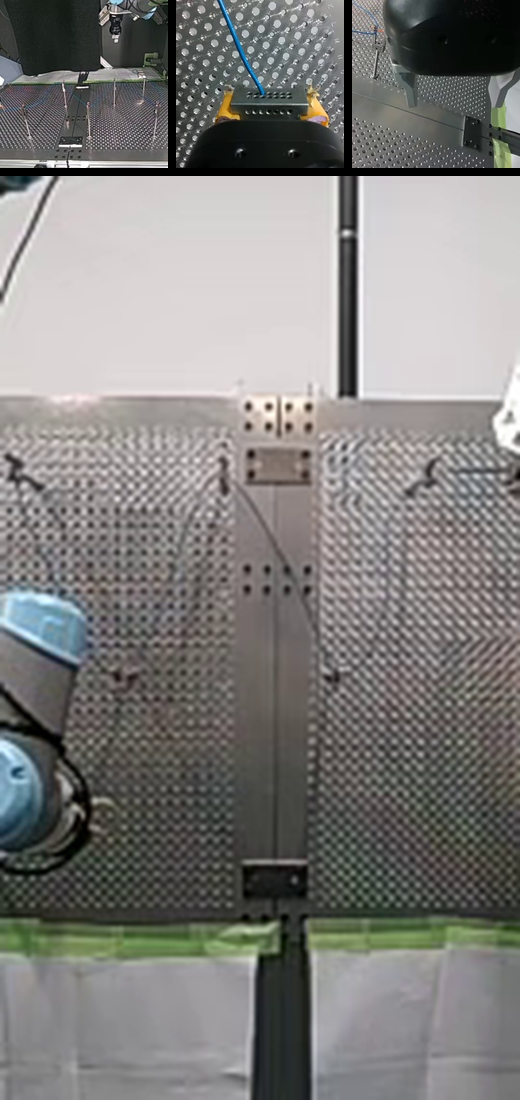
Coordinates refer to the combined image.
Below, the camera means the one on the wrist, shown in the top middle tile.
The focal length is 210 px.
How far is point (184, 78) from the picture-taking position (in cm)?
28.4

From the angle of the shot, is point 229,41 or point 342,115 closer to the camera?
point 229,41

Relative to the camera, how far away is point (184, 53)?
0.897 ft

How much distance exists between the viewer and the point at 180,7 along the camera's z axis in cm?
25.3

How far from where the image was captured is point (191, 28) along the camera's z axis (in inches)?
10.30

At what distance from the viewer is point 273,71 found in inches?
10.70

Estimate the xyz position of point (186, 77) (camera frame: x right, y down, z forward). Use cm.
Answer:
(-9.7, -0.9, 28.4)

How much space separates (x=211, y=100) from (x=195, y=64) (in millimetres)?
54

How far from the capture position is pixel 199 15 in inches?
10.04

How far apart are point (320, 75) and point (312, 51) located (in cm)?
3.4

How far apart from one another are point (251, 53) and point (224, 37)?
39 mm

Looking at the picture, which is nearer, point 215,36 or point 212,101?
point 215,36

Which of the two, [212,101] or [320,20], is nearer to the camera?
[320,20]

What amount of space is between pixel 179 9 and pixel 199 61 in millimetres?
65

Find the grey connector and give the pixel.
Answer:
(268,103)

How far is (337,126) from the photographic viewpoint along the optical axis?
0.29m

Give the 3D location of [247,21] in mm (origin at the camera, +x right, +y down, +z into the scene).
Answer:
(-15, -75, 253)

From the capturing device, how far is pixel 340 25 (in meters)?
0.25
